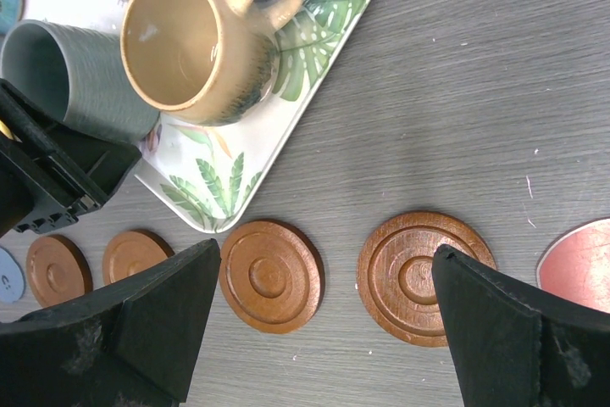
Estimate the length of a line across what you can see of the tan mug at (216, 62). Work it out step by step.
Physical size ≈ 10.6 cm
Edge pixels: (123, 62), (278, 62)
Size in pixels = 278 - 123 = 155 px
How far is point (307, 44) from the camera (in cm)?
29.5
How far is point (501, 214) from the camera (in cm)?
26.8
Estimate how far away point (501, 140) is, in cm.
26.0
